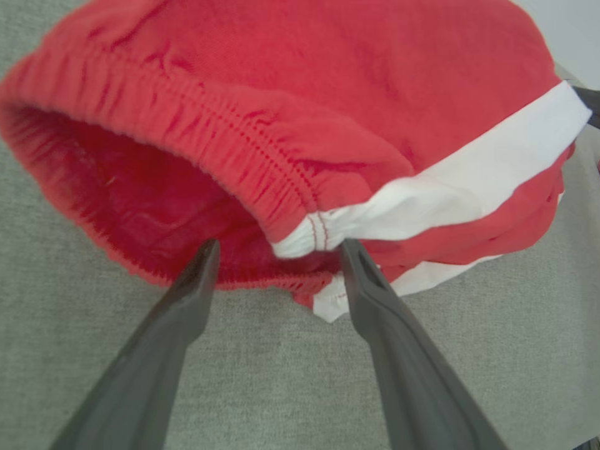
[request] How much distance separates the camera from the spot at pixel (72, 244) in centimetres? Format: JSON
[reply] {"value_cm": 8.9}
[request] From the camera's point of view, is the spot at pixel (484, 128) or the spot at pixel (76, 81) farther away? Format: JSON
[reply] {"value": "spot at pixel (484, 128)"}
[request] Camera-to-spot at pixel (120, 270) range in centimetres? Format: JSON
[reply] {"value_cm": 9.6}
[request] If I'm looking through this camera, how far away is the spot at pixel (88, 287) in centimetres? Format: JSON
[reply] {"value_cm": 9.0}
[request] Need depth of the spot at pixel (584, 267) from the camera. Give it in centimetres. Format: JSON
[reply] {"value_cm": 25.1}
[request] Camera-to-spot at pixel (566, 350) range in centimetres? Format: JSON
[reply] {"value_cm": 22.1}
